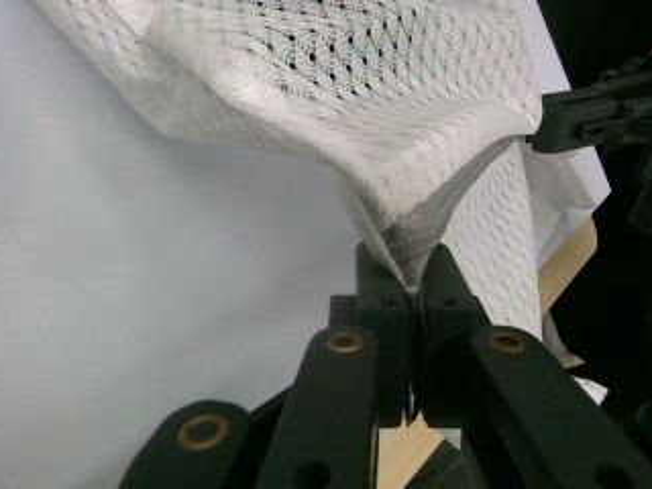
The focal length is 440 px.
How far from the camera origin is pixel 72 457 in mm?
146

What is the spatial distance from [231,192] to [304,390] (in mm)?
146

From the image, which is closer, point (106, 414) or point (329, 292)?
point (106, 414)

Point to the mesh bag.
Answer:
[412,153]

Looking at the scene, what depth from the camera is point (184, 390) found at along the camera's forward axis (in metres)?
0.170

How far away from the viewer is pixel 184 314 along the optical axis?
175 mm

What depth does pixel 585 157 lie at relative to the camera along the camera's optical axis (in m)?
0.423

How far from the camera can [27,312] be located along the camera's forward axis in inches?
5.78

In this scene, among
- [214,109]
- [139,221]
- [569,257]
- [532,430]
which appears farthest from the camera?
[569,257]

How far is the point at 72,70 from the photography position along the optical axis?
0.167 metres

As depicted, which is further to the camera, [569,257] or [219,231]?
[569,257]

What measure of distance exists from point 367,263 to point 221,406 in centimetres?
5.1

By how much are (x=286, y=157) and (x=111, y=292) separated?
0.098 m

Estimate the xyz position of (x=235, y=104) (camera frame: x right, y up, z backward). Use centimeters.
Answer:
(-2.5, 3.9, -12.4)

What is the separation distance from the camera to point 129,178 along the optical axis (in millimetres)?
172

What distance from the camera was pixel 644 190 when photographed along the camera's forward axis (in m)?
0.257

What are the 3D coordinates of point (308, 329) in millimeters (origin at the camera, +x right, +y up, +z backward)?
(-8, -39, -207)

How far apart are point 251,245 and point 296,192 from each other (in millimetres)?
37
